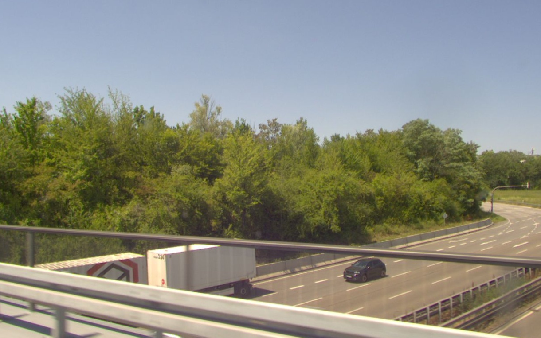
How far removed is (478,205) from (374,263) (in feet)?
147

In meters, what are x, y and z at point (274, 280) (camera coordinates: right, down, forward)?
(0.36, 9.23, 37.08)

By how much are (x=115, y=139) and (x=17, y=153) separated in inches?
310

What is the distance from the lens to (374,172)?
6119 centimetres

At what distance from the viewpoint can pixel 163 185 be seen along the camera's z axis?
38.9 metres

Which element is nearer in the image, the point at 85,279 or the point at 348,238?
the point at 85,279

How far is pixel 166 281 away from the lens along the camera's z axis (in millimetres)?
27877

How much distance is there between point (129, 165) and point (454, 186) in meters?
52.0

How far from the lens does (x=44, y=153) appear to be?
36394 millimetres

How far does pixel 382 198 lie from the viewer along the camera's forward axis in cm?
5586

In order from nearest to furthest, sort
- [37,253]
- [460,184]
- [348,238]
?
[37,253]
[348,238]
[460,184]

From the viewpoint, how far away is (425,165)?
6937 centimetres

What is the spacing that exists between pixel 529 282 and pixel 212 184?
27.9 metres

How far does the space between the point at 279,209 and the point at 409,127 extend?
37410mm

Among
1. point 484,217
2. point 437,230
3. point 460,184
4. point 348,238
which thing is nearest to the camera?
point 348,238

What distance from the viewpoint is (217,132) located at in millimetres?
54920

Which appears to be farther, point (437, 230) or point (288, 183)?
point (437, 230)

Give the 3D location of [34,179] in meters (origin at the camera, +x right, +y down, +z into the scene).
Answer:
(-20.10, 0.82, 35.98)

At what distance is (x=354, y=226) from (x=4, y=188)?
36170 mm

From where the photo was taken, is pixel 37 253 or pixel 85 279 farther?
pixel 85 279

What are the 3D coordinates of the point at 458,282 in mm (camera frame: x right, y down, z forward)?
(14694, 8627, 34707)

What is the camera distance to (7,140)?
33286 mm

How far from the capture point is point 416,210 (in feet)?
202
